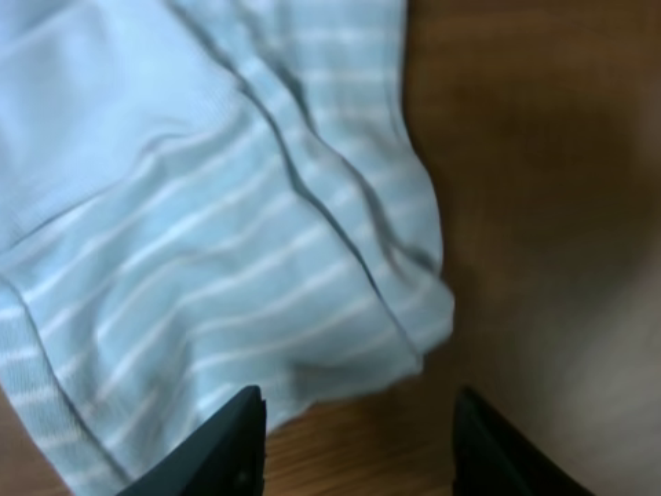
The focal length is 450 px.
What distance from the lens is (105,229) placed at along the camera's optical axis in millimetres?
118

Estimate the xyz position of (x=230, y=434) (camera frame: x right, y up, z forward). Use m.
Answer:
(-0.016, -0.030, 0.072)

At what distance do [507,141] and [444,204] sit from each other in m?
0.03

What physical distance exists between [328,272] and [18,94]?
87 millimetres

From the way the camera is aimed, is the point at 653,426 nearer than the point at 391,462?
No

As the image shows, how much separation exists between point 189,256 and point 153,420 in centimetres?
4.8

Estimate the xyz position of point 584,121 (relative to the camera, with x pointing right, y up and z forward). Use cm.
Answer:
(9.0, 4.5, 15.2)

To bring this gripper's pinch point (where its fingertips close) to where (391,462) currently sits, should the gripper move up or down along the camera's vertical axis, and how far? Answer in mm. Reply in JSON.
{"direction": "down", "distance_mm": 40}

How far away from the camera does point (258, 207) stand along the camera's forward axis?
11.9 cm

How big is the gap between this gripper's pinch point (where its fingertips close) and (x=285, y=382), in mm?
38

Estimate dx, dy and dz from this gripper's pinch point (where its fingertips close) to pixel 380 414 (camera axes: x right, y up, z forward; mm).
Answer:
(11, -22, 55)

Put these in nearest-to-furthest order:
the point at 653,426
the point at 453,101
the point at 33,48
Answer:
1. the point at 33,48
2. the point at 453,101
3. the point at 653,426

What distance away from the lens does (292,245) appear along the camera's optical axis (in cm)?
11.9

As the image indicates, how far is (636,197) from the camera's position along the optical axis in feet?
0.52

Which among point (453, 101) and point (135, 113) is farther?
point (453, 101)

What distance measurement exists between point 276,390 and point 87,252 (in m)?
0.06

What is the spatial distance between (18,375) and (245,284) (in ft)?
0.20

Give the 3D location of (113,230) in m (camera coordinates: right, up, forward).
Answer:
(-0.055, 0.004, 0.118)

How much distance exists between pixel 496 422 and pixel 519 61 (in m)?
0.12

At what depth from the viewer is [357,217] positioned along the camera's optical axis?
0.12 m

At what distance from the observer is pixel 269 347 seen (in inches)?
4.95

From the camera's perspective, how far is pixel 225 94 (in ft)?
0.38

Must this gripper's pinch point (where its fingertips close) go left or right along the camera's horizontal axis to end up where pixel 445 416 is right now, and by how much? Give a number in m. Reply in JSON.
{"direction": "right", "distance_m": 0.035}

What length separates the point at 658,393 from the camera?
172mm

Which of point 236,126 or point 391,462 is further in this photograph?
point 391,462

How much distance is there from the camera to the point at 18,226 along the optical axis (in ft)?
0.38

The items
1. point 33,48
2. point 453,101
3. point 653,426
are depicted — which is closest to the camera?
point 33,48
